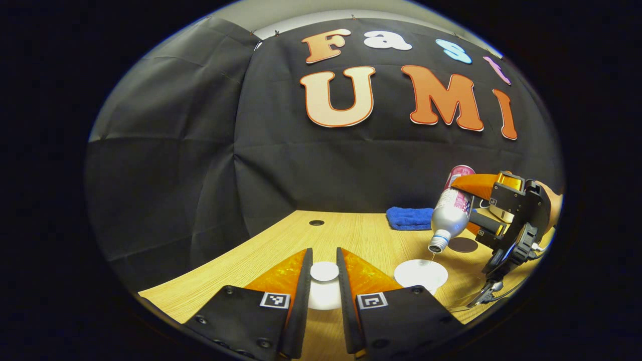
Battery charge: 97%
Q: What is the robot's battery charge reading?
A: 97%
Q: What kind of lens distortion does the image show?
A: Fisheye, with dark edges
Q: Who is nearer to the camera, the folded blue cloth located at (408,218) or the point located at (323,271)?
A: I'd say the point located at (323,271).
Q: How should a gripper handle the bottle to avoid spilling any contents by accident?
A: Grip it firmly and tilt it slowly
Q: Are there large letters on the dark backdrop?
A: Yes, there are.
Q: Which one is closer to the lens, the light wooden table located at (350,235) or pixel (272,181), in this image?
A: The light wooden table located at (350,235), it seems.
